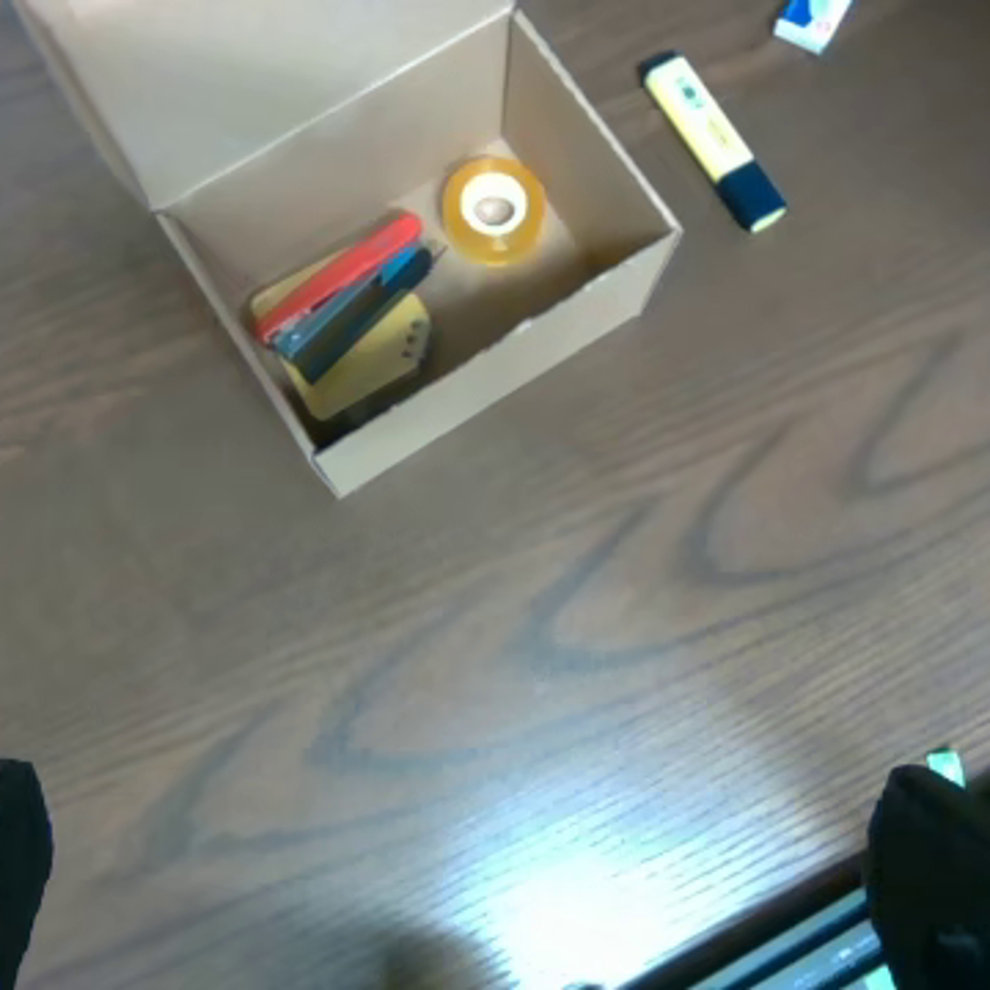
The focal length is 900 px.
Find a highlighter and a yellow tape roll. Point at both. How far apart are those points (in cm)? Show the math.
Highlighter: at (752, 196), depth ≈ 48.3 cm
Yellow tape roll: at (493, 196), depth ≈ 48.6 cm
Difference across the image ≈ 14.0 cm
Depth difference = 48.6 − 48.3 = 0.3 cm
Total distance = √(difference across the image² + depth difference²) = √(14.0² + 0.3²) = 14.0 cm
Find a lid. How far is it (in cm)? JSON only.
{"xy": [207, 72], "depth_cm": 41.4}
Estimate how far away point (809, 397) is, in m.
0.48
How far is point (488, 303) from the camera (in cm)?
48.8
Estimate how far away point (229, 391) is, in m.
0.48
